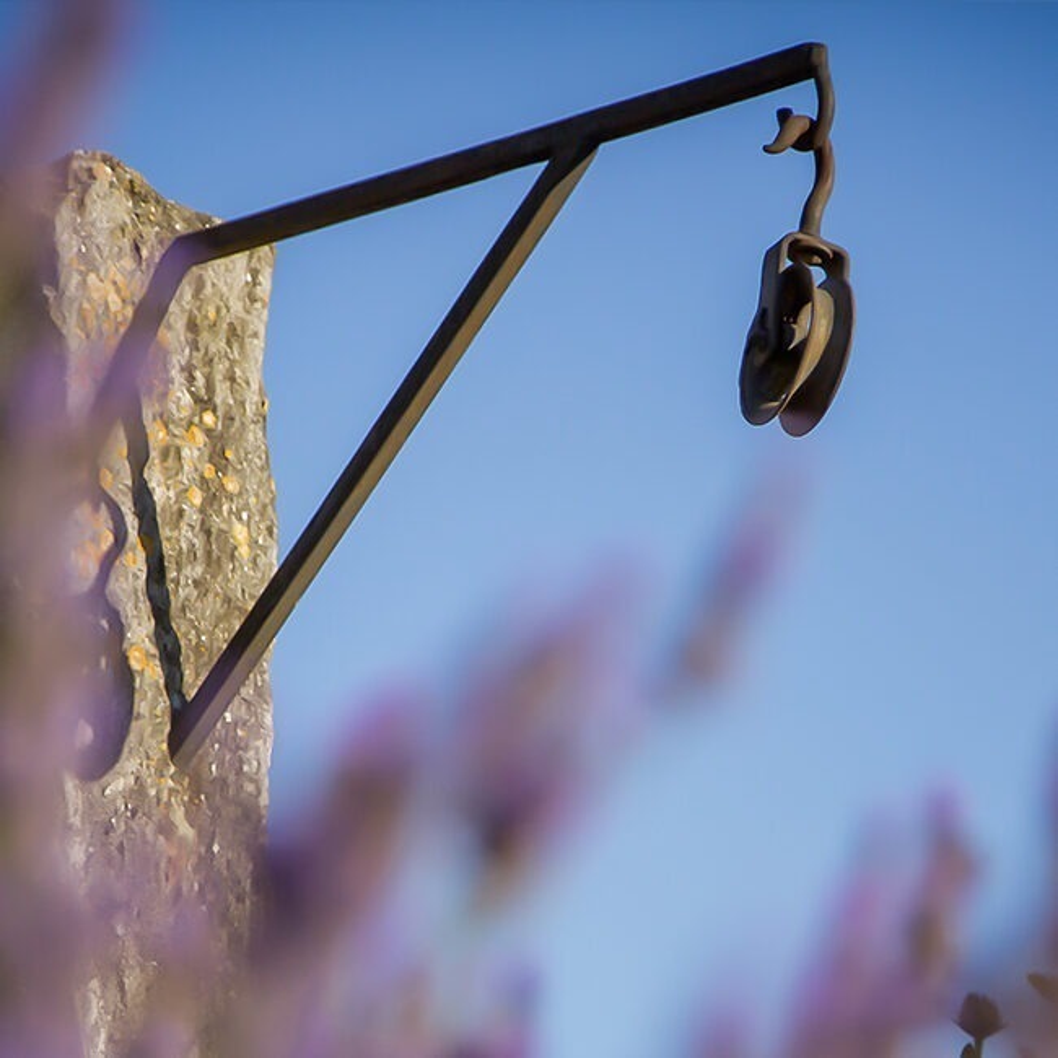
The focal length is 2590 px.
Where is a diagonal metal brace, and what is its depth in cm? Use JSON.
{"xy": [375, 450], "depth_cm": 245.6}
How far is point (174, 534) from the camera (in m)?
2.582
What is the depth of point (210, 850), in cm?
249.4
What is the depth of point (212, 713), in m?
2.498
